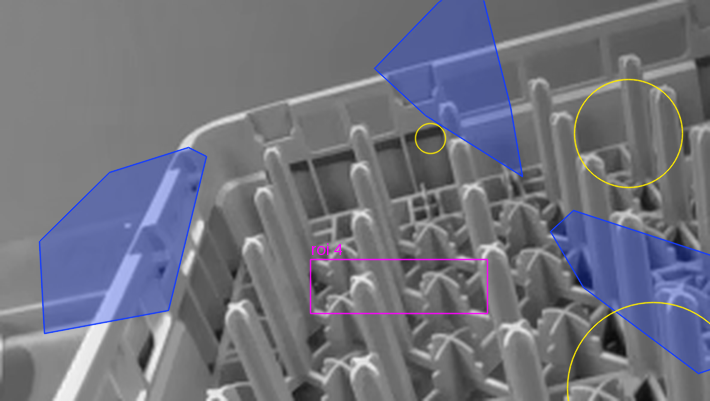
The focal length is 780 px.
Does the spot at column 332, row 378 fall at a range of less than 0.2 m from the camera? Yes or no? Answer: No
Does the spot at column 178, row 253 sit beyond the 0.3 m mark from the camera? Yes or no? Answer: Yes
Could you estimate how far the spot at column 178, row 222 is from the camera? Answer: 0.425 m
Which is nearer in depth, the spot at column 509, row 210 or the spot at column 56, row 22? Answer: The spot at column 509, row 210
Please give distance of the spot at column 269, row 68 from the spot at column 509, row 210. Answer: 0.252 m
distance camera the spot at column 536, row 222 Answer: 0.437 m
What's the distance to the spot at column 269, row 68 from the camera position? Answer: 0.608 m
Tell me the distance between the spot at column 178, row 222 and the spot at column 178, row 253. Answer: 0.019 m
